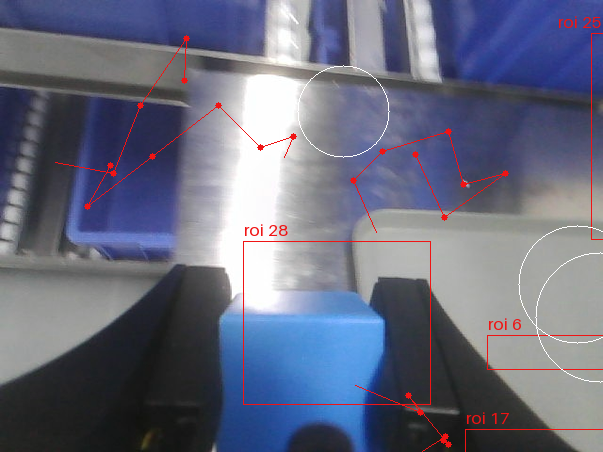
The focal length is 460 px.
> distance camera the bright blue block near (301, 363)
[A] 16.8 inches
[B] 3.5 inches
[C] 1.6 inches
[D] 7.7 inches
[B] 3.5 inches
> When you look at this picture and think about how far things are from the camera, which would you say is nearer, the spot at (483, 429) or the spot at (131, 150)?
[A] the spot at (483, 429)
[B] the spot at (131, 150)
[A] the spot at (483, 429)
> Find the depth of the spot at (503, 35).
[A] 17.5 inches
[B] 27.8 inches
[A] 17.5 inches
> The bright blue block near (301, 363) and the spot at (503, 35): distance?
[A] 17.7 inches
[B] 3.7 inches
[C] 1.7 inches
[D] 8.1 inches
[A] 17.7 inches
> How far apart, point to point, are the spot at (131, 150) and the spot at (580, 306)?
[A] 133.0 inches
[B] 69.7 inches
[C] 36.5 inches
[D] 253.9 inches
[C] 36.5 inches
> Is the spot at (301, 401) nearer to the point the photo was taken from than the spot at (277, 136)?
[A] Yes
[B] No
[A] Yes
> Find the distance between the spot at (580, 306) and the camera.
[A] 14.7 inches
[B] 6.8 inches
[A] 14.7 inches
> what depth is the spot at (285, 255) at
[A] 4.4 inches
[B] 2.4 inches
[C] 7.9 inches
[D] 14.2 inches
[D] 14.2 inches
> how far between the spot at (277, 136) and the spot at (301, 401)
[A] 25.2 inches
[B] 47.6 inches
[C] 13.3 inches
[C] 13.3 inches
